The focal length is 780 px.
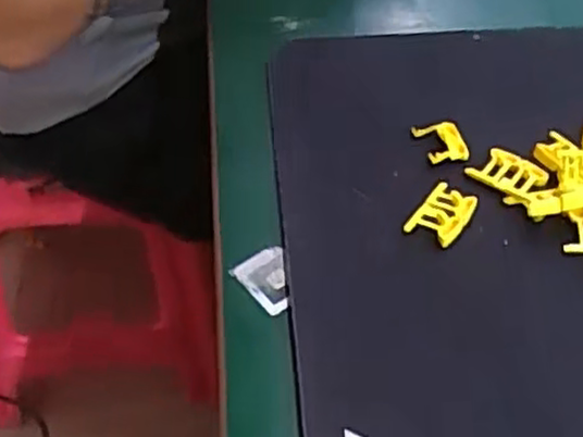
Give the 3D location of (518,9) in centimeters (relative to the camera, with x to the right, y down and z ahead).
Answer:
(22.7, -20.9, 78.2)

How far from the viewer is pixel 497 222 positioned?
1.465 feet

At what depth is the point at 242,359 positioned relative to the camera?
40.5 centimetres

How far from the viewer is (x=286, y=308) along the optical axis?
16.21 inches

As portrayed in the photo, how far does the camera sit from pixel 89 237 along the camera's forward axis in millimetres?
1332

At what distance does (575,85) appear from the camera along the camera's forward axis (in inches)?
23.29

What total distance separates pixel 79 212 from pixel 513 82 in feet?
1.544

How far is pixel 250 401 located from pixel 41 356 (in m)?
0.679

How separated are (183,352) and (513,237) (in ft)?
2.185

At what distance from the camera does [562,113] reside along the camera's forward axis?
0.605 m

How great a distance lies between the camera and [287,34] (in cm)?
56.0

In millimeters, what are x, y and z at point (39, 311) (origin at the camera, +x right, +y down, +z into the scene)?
(-450, 167, 1402)

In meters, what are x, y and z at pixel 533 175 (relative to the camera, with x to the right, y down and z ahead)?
(0.141, -0.025, 0.457)

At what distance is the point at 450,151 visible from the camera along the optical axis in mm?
474

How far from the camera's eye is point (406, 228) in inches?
17.29
